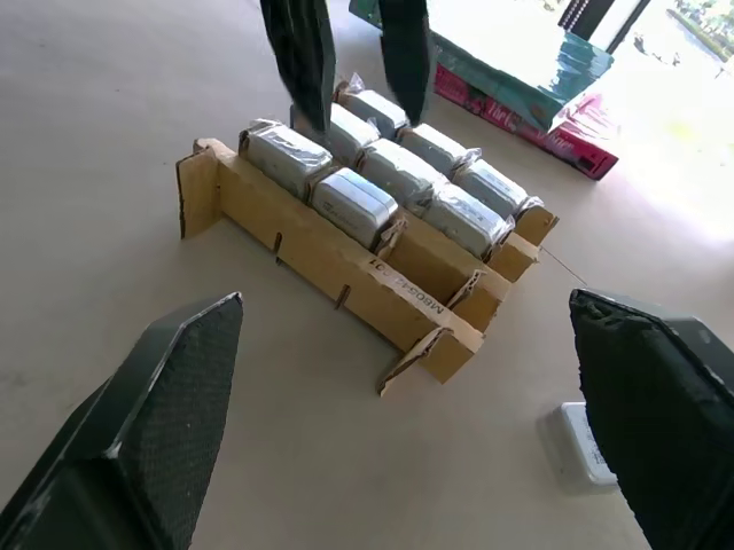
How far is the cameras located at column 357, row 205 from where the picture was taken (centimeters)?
About 23.4 centimeters.

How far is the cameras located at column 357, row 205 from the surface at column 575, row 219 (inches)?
Looks like 9.6 inches.

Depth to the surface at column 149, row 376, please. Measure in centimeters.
I'd say 6.4 centimeters.

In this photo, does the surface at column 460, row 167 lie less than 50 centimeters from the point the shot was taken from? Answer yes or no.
Yes

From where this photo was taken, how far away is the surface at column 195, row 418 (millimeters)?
Approximately 75 millimeters.

